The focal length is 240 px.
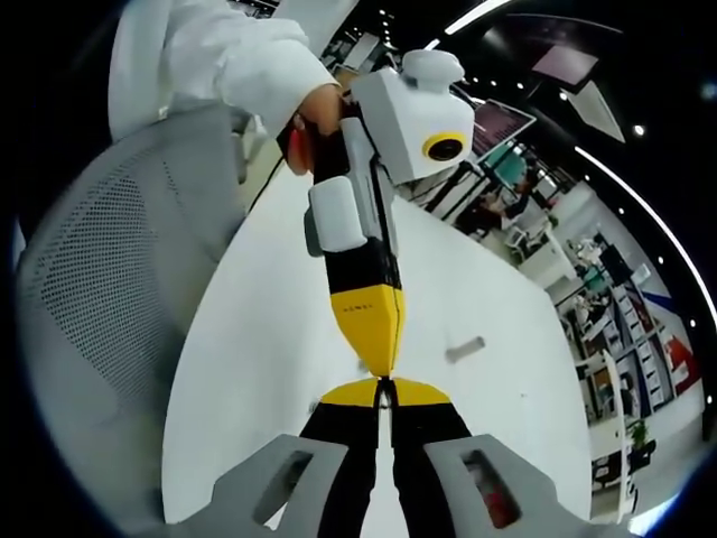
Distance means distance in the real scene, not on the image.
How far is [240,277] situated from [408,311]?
249mm

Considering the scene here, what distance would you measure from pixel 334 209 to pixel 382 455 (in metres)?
0.258

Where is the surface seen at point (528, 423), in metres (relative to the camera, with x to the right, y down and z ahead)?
(0.327, 0.313, 0.351)

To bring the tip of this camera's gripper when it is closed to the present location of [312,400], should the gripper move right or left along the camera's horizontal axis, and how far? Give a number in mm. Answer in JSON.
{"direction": "left", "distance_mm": 68}

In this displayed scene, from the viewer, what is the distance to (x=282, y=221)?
34.3cm

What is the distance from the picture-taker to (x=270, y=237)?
1.030ft

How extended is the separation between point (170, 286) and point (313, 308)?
176mm

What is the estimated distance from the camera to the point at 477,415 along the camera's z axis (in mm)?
308

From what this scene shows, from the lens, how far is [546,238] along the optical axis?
280.2 cm

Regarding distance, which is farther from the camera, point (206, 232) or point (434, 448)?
point (206, 232)

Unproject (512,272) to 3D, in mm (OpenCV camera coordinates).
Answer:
(496, -7, 748)

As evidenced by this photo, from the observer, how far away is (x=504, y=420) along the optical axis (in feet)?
1.072

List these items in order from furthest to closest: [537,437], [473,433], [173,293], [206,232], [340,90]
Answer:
1. [537,437]
2. [473,433]
3. [206,232]
4. [173,293]
5. [340,90]

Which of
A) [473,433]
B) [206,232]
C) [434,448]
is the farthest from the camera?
[473,433]

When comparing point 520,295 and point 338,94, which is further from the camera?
point 520,295

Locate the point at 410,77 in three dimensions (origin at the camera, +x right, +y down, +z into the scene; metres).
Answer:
(0.021, -0.109, 0.097)

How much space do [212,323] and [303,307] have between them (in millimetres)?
112

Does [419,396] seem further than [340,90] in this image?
No

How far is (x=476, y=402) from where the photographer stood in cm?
32.2

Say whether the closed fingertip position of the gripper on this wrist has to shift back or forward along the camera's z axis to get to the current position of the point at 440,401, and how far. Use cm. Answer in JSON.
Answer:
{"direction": "back", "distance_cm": 4.4}

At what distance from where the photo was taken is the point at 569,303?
3.041m

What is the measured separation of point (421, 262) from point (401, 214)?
5.60 inches

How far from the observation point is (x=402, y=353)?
31.5 cm

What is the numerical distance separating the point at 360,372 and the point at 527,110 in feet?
7.281

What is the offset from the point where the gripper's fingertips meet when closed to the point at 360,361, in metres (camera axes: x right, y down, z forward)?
(-0.020, 0.043, 0.150)

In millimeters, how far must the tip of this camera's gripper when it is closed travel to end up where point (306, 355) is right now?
146

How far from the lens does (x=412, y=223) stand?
21.49 inches
